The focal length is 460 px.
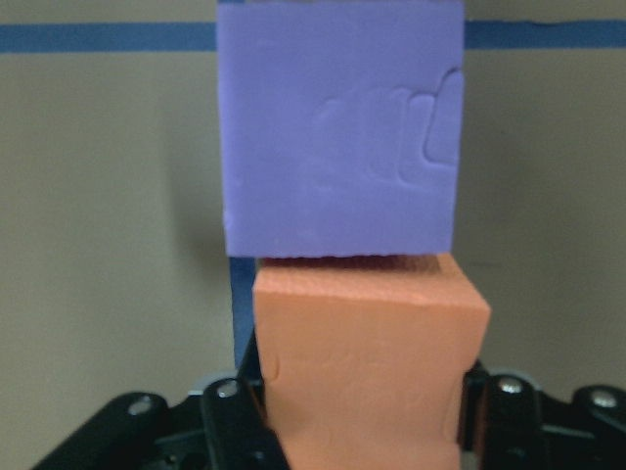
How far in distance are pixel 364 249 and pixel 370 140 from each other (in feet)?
0.087

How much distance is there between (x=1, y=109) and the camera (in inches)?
6.60

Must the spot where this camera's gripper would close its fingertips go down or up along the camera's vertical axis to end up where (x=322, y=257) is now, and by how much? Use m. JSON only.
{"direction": "up", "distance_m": 0.032}

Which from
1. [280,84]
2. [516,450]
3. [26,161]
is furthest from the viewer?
[26,161]

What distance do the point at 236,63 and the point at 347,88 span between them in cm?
2.7

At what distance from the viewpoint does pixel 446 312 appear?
0.111 meters

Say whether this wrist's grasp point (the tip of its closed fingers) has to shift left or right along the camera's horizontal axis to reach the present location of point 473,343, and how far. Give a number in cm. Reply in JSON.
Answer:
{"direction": "right", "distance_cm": 2.6}

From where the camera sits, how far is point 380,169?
0.365ft

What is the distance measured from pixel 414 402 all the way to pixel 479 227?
0.085m

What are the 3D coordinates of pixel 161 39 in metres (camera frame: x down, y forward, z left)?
(-0.070, 0.164, 0.057)

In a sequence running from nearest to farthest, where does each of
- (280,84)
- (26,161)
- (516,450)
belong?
(516,450) < (280,84) < (26,161)

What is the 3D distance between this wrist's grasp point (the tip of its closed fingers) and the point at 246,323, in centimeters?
4.8

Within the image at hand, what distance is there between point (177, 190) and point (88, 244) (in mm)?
41

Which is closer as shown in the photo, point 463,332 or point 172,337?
point 463,332

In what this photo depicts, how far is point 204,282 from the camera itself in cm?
18.1

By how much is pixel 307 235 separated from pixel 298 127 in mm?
26

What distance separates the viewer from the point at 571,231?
0.180 metres

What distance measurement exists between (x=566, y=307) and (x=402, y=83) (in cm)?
13.0

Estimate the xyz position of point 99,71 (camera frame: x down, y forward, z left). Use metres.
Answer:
(-0.059, 0.166, 0.081)

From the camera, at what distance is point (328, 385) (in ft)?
0.387

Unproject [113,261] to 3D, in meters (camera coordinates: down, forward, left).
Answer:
(0.011, 0.179, 0.081)

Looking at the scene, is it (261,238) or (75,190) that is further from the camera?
(75,190)

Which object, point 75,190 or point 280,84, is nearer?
point 280,84

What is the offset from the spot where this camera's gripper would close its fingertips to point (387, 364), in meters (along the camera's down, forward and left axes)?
(-0.005, -0.044, -0.005)

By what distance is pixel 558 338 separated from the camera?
0.188 meters

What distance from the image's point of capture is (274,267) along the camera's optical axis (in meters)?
0.119

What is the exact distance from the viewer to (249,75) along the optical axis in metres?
0.107
